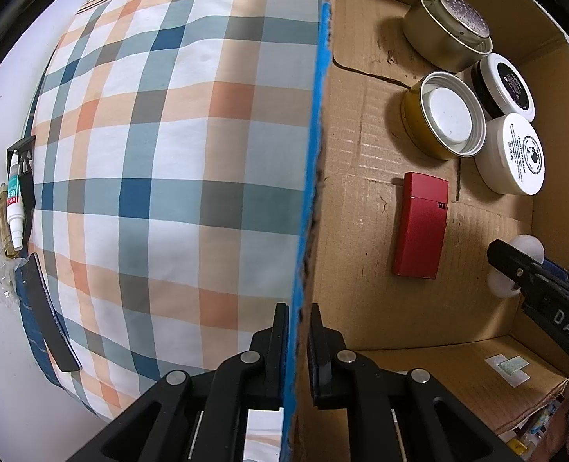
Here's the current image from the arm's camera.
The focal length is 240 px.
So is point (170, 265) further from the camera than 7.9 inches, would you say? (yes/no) No
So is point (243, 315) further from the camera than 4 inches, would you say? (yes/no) Yes
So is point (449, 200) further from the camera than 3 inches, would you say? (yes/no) Yes
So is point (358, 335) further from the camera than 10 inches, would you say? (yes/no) No
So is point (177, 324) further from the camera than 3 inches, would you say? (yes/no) Yes
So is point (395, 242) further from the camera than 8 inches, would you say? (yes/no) No
